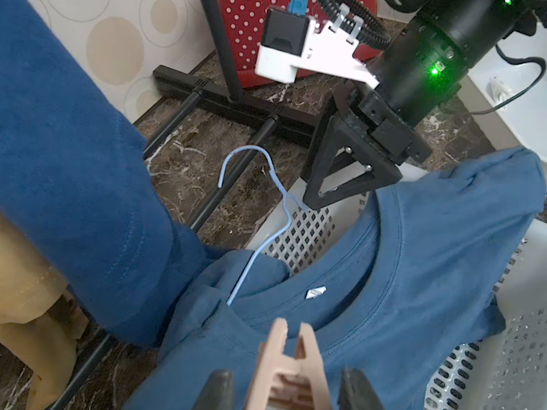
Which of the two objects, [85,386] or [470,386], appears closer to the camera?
[470,386]

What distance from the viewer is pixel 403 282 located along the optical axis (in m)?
0.315

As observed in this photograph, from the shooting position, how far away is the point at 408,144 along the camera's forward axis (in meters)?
0.253

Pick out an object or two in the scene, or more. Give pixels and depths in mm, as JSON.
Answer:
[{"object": "small white tag", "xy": [316, 292], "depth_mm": 342}, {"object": "medium blue shirt", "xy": [419, 260], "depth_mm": 319}, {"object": "pinkish-tan clothespin", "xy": [285, 398], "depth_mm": 93}]

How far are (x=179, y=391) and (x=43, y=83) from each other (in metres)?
0.242

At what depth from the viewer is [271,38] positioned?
0.258 meters

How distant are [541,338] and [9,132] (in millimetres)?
378

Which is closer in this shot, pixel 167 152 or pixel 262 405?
pixel 262 405

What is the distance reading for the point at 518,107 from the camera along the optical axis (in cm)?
51.4

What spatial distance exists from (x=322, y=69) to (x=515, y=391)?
0.938 feet

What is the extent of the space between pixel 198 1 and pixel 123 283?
68.6 cm

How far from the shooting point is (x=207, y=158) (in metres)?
0.584

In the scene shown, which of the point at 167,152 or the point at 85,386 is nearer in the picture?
the point at 85,386

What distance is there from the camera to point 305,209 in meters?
0.400

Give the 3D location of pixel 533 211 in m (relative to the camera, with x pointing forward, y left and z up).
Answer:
(0.310, -0.225, -0.004)

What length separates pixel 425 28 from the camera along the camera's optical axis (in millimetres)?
249

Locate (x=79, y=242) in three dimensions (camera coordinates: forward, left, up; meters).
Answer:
(0.140, 0.072, -0.012)

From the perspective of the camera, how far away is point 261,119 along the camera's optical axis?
1.877 feet
